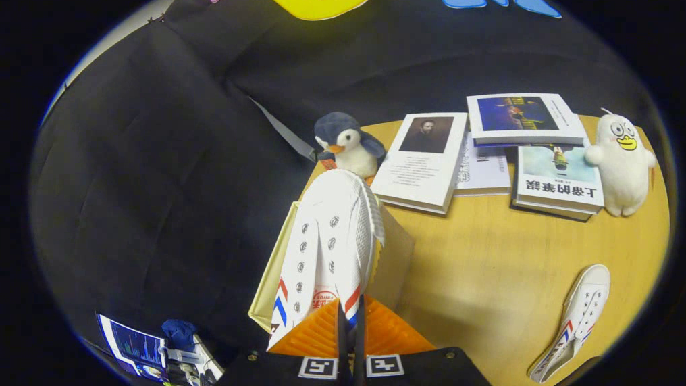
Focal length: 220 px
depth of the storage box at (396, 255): 0.34 metres.
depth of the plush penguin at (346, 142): 0.47 metres.
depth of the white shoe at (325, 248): 0.15 metres.
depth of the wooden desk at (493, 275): 0.29 metres.
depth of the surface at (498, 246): 0.31 metres.
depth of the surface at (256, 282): 1.00 metres.
